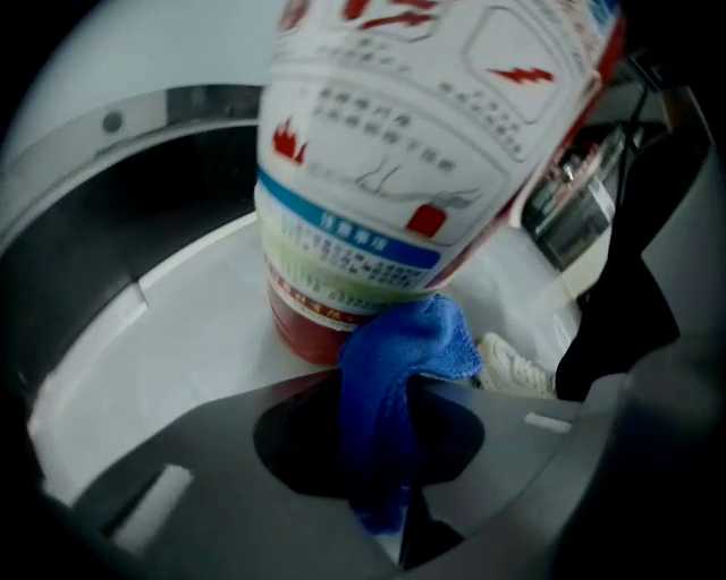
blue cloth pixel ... [391, 375]
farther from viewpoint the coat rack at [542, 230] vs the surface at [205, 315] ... Not in this picture
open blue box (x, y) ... Not in frame
